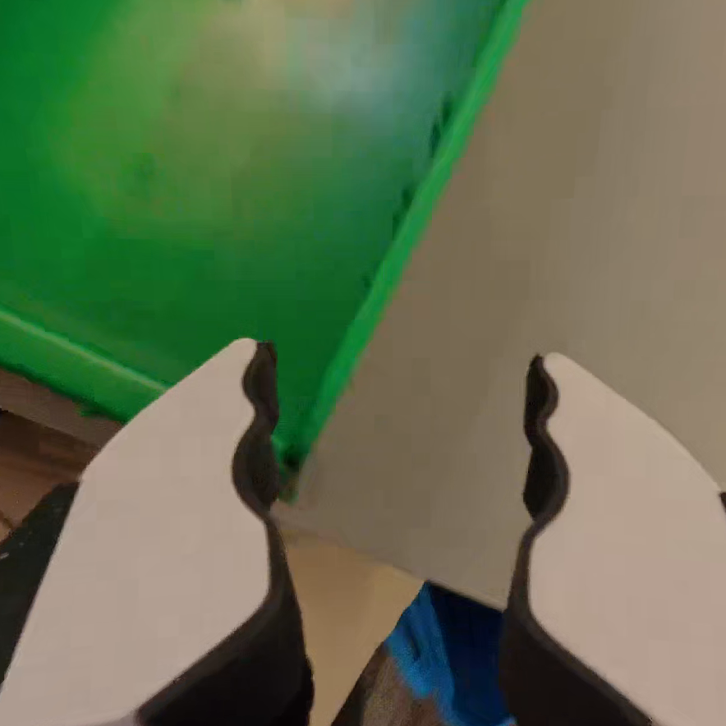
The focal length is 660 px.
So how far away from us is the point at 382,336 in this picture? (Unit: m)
~0.235 metres
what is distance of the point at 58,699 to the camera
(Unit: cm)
~6.3 centimetres
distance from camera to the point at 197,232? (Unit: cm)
~23.9 centimetres
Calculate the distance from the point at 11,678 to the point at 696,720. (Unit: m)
~0.067 metres
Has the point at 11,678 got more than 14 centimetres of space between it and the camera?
no
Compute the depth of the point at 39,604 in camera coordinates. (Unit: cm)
~7.4 centimetres
